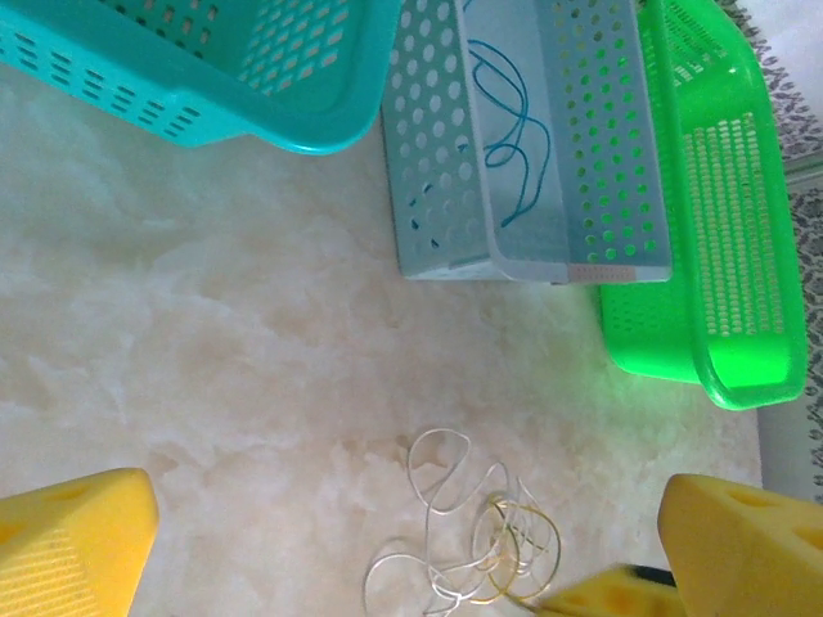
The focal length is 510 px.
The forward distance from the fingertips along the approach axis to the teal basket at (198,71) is 3.5 inches.
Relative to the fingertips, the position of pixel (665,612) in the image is lower.
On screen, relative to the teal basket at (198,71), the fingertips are lower.
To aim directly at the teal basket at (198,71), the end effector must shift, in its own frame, up.
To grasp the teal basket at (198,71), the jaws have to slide left.
